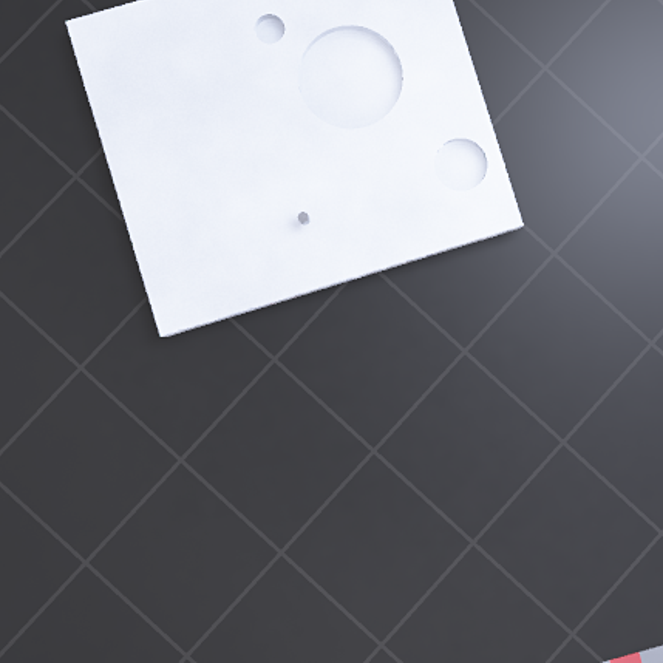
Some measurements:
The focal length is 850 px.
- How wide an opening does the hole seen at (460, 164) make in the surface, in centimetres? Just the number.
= 2.1
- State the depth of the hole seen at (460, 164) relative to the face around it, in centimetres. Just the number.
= 0.4
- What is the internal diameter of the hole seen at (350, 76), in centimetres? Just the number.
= 4.1
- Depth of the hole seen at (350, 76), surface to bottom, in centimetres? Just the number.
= 0.5
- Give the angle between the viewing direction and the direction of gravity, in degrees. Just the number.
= 3
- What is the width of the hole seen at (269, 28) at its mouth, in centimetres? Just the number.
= 1.2
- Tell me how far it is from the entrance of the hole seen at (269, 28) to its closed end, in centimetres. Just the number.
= 0.5
